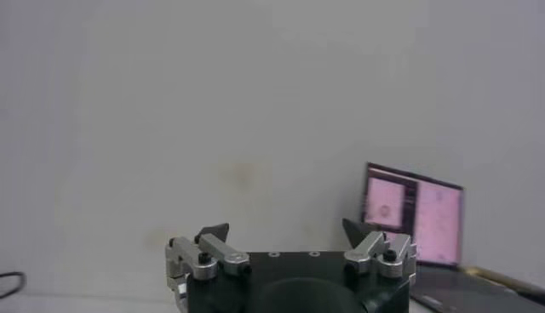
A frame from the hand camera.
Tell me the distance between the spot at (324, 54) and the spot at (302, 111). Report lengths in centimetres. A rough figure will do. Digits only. 18
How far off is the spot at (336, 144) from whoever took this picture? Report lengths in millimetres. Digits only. 800
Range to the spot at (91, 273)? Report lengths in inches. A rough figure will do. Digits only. 24
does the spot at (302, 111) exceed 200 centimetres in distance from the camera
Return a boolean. False
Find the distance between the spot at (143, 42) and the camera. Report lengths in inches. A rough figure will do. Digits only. 26
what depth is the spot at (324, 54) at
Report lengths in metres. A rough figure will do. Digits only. 0.80
